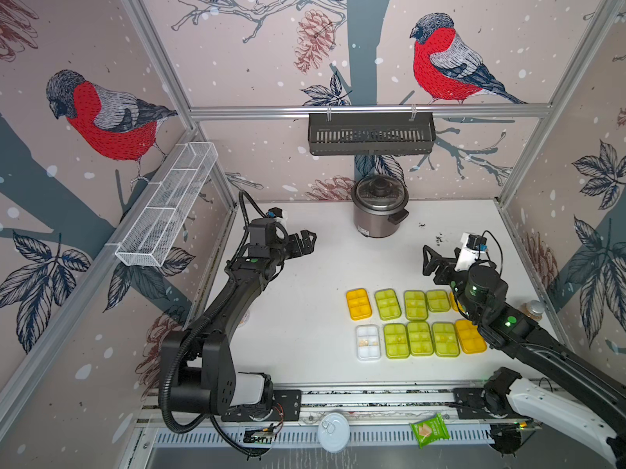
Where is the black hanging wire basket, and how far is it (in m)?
(329, 133), 0.958 m
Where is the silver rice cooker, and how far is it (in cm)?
(380, 201), 97.7 cm
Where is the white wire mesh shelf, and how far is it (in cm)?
(148, 240), 71.5 cm
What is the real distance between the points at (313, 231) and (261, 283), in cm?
54.2
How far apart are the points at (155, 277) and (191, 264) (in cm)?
17.6
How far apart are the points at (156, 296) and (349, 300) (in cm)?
57.1
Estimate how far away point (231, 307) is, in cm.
50.2
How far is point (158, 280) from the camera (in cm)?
83.5
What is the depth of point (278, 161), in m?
1.13
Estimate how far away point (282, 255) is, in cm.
73.8
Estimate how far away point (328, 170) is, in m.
1.17
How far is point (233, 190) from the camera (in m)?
1.25
